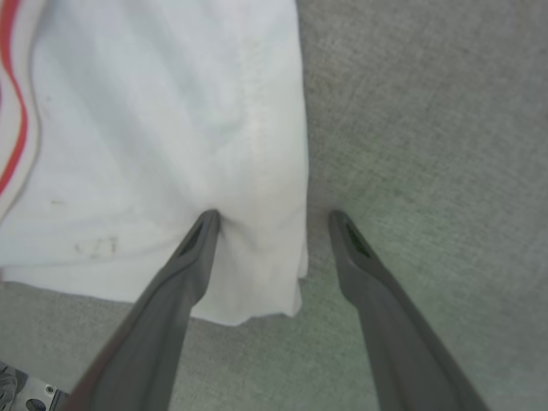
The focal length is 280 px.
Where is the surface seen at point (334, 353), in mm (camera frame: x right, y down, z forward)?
(25, 62, 116)

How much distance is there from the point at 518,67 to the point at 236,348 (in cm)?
14.6

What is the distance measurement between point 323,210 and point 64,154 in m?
0.10

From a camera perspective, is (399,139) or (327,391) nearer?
(399,139)

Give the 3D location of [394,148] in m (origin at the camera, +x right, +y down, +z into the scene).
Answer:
(0.041, -0.019, 0.095)

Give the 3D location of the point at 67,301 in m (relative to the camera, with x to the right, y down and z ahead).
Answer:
(-0.089, 0.041, 0.116)

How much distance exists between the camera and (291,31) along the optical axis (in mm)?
81

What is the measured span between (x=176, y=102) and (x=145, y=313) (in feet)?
0.21

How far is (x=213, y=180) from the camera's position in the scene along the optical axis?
9.6cm

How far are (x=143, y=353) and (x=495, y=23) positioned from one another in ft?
0.44

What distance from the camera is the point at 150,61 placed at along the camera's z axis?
87 mm

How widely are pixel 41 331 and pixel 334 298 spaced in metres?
0.13

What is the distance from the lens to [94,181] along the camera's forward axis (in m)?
0.10

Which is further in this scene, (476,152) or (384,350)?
(476,152)

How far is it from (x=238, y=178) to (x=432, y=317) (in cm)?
9.3

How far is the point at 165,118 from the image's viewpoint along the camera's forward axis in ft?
0.30

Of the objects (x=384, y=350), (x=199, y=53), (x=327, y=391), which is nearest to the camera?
(x=384, y=350)

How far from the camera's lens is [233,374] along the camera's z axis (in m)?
0.12

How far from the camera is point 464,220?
0.10m

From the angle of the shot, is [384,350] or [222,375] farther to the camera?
[222,375]

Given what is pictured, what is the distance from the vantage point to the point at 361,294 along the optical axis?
0.257 ft

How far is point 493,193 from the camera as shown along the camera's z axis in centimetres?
9.7

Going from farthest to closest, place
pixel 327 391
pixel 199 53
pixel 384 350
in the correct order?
pixel 327 391 > pixel 199 53 > pixel 384 350
